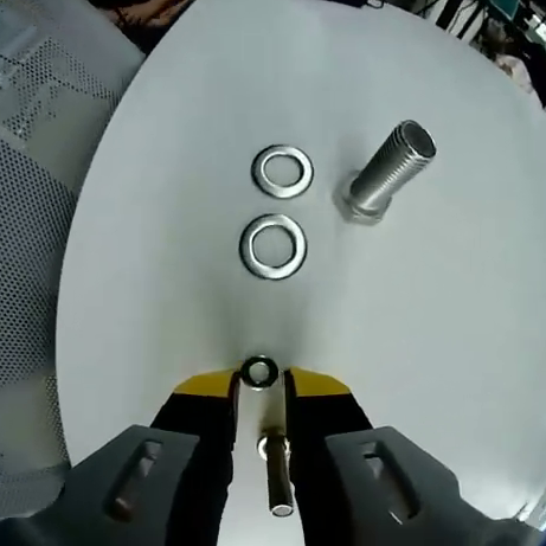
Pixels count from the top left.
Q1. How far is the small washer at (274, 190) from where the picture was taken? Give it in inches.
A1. The distance between the lens and the small washer at (274, 190) is 5.4 inches.

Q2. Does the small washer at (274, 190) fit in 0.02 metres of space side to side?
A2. No.

